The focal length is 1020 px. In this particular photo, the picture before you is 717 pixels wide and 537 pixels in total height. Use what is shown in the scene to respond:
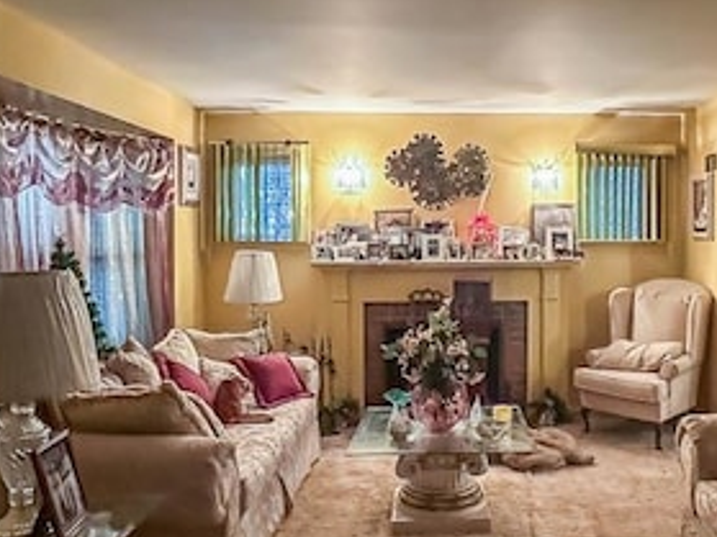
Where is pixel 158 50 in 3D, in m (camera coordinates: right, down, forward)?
(-0.99, -1.09, 5.51)

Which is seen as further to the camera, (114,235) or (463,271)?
(463,271)

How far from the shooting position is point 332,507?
17.3 feet

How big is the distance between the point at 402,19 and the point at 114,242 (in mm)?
2370

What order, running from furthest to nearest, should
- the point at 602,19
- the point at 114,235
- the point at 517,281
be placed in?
the point at 517,281, the point at 114,235, the point at 602,19

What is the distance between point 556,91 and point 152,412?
3646mm

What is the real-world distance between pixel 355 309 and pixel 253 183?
1202mm

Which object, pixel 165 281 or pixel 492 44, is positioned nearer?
pixel 492 44

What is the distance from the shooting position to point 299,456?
5616 mm

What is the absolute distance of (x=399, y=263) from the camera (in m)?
7.54

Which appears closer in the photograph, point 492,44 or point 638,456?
point 492,44

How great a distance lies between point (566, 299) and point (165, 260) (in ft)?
9.61

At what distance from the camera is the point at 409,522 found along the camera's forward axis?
472cm

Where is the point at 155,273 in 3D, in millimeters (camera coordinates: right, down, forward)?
(-1247, 47, 6659)

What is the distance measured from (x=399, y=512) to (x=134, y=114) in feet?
9.71

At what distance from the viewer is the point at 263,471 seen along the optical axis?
4552mm

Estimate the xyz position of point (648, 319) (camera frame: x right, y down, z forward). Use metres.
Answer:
(2.11, 0.37, 7.25)

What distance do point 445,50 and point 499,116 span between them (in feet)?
8.51

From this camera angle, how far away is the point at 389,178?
7803 millimetres

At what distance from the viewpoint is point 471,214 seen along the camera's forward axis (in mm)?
7793

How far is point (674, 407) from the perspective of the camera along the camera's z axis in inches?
259

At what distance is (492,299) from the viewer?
7626 millimetres

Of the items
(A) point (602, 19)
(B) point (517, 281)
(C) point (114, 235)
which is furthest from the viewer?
(B) point (517, 281)
